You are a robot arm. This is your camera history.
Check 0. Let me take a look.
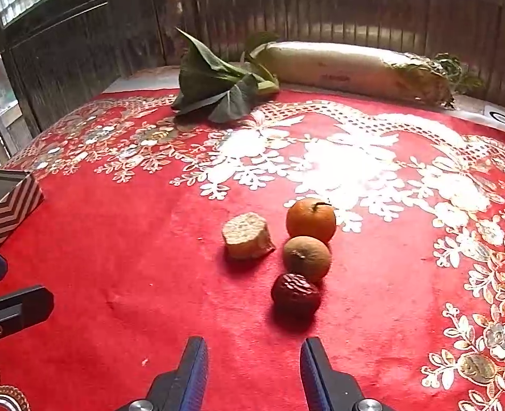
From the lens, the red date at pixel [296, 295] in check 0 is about 16.0cm away.
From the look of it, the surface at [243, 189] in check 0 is 26.0cm from the camera.
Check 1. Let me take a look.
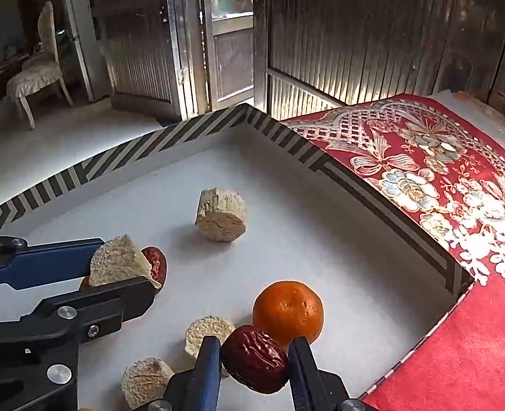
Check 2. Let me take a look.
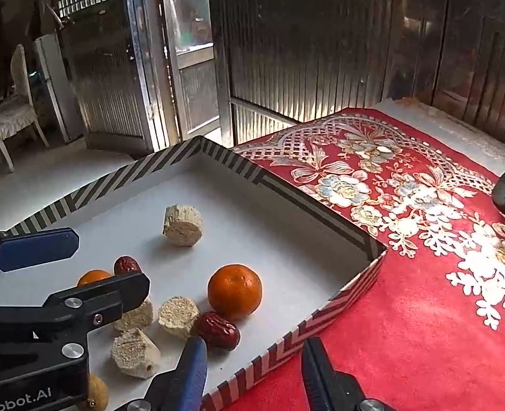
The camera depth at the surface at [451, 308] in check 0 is 15.8cm.
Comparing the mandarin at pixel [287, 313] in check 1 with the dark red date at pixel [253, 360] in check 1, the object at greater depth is the mandarin.
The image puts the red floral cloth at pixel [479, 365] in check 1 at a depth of 13.3cm.
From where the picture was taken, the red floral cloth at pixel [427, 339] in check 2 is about 17.4cm away.
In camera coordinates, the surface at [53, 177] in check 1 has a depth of 20.1cm.
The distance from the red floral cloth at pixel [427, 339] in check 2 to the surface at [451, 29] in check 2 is 57.7cm.
